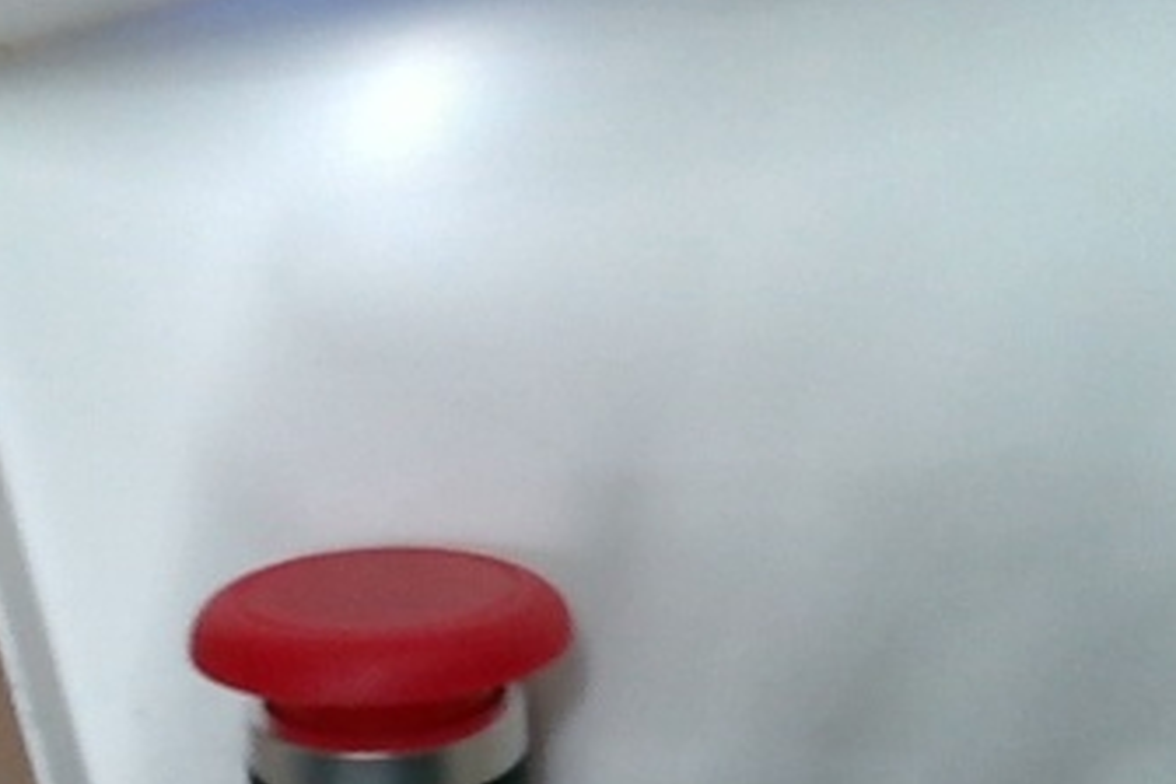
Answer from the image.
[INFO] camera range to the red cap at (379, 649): 18.0cm
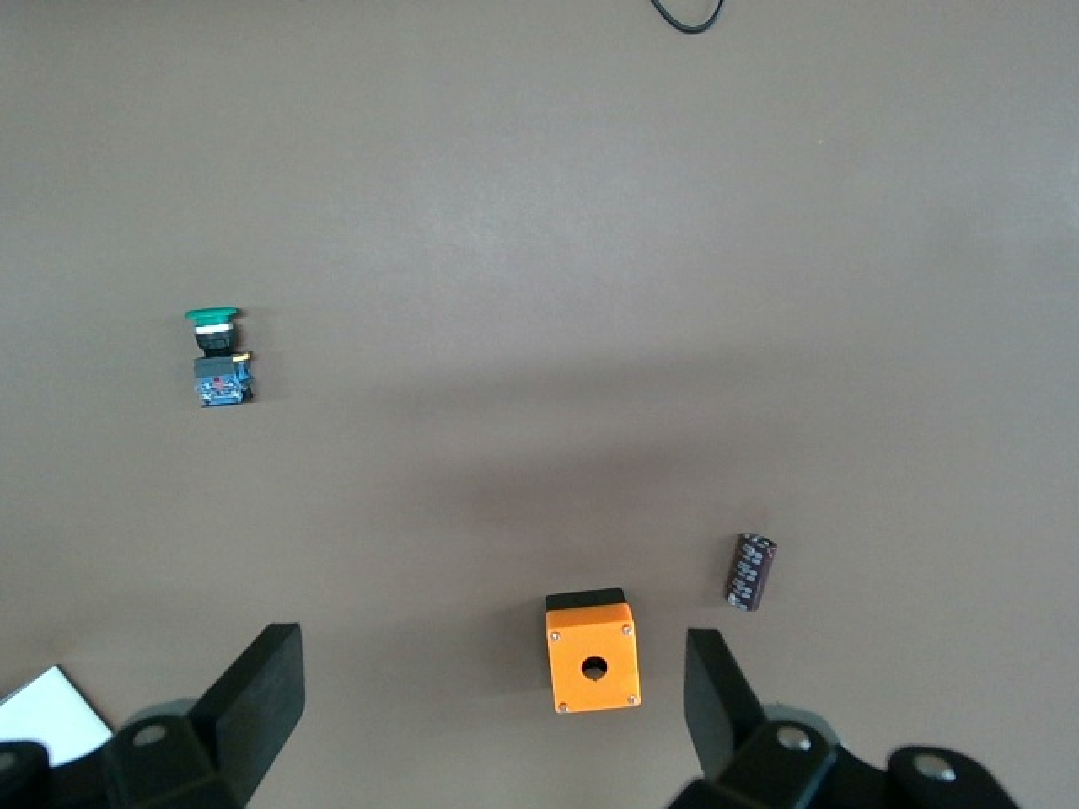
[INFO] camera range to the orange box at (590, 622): 53.8cm
